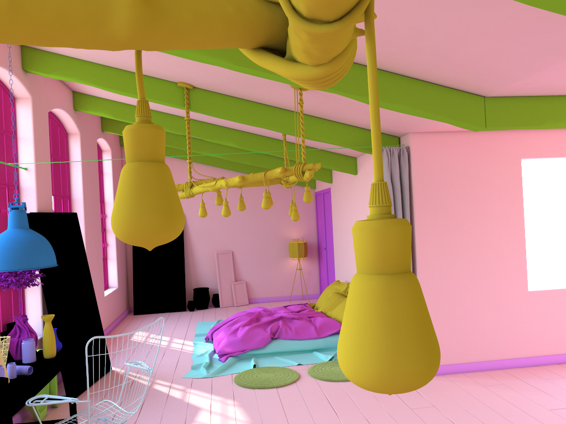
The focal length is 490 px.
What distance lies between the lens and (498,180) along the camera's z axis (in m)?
6.02

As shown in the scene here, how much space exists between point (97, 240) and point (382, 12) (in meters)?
7.00

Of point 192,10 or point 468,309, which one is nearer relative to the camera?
point 192,10

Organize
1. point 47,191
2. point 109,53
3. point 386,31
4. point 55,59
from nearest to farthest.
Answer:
point 386,31 < point 109,53 < point 55,59 < point 47,191

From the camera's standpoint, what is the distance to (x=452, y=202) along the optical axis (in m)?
5.94

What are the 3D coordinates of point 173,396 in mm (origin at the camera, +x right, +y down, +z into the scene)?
(-1252, 2055, 5620)

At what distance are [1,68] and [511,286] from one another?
631 centimetres

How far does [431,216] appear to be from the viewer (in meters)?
5.91

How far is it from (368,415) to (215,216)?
7.43m

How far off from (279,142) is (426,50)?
182 inches

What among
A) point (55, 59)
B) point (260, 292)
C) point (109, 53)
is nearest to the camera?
point (109, 53)

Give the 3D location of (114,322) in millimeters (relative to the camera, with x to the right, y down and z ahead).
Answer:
(-3313, 2059, 9647)

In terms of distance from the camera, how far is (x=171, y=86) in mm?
5851

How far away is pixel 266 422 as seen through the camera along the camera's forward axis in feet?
15.6

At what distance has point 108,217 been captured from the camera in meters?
10.2

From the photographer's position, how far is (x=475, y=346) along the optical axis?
5963mm

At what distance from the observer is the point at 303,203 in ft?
38.8

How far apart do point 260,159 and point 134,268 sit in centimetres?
389

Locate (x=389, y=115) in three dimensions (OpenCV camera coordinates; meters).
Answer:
(1.16, -1.12, 5.34)

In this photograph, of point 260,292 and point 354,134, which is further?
point 260,292

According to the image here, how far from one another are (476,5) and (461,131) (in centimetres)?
332

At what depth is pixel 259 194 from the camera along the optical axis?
11685 millimetres

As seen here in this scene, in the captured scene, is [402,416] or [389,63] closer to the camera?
[389,63]
